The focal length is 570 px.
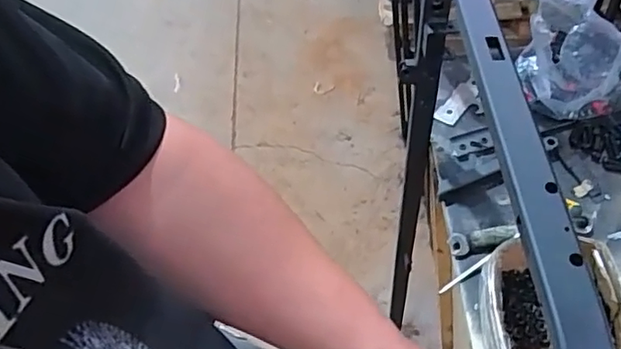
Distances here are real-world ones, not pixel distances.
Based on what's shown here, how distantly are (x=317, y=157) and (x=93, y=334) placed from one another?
149.0 centimetres

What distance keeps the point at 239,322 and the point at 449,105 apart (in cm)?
49.7

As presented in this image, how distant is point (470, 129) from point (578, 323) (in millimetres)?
501

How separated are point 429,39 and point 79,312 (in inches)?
18.07

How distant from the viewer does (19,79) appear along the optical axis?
0.305 m

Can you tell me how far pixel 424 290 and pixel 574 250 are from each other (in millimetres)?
1253

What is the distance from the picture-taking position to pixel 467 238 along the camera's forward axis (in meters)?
0.659

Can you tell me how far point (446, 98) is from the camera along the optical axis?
81.9 cm

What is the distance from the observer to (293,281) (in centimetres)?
40.6

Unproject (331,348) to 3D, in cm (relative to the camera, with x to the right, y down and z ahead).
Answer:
(1.8, 12.2, 40.8)

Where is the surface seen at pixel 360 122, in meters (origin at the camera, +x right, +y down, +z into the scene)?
(0.171, -0.165, 1.823)

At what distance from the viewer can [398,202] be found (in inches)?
63.12

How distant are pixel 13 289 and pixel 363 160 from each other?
1.507 metres

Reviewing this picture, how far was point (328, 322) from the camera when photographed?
405 mm

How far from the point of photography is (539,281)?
302 millimetres

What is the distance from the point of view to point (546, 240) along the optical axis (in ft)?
1.019

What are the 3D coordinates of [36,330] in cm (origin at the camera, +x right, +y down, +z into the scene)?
(-10.3, 6.1, 25.5)

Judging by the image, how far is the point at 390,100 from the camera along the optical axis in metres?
1.803
